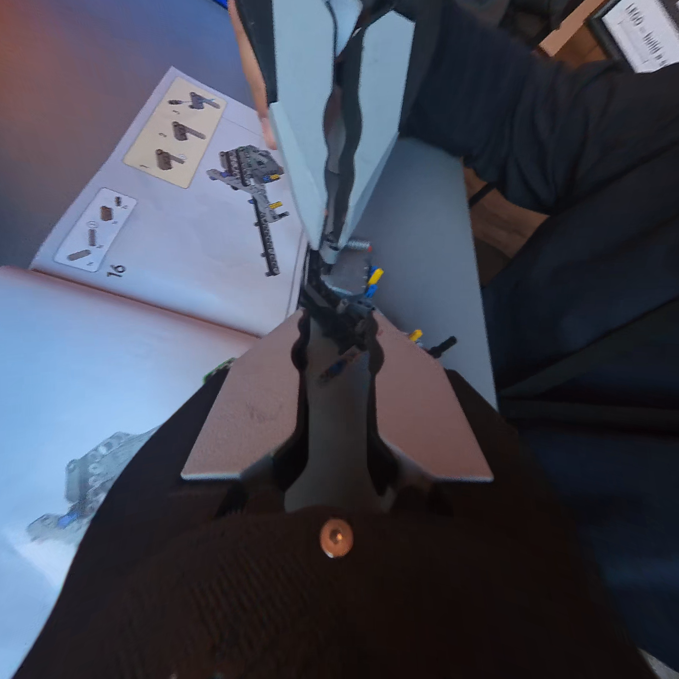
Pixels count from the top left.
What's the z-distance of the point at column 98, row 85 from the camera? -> 18.4 cm
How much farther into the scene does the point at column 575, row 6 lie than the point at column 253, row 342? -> 58.3 cm
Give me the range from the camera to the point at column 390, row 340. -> 10.9 cm
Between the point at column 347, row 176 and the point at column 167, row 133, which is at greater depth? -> the point at column 167, row 133
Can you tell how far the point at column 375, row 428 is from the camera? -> 7.4 cm
